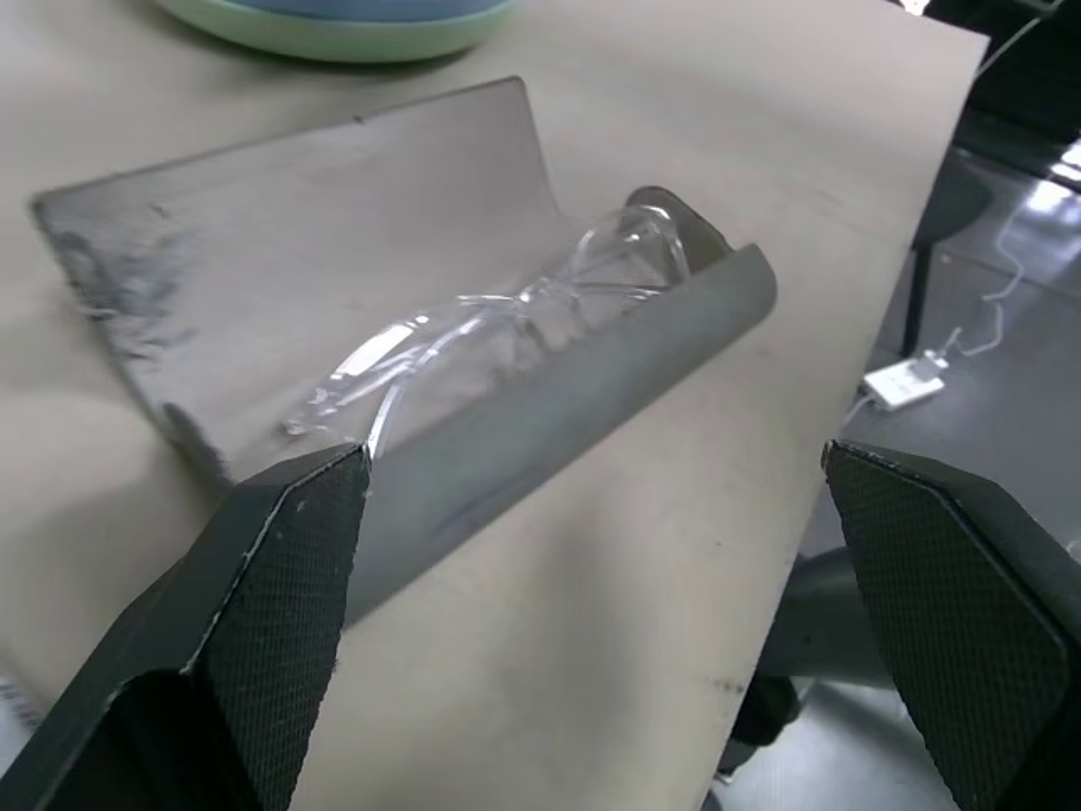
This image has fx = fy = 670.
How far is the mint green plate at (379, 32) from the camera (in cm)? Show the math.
Actual size ≈ 12.1 cm
Endpoints: (205, 32), (490, 32)
Size in the image = 490 - 205 = 285 px
Depth = focal length · actual size / size in the image = 670 · 12.1 / 285 = 28.4 cm
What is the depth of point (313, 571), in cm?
7.8
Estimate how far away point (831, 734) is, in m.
0.893
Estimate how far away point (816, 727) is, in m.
0.896
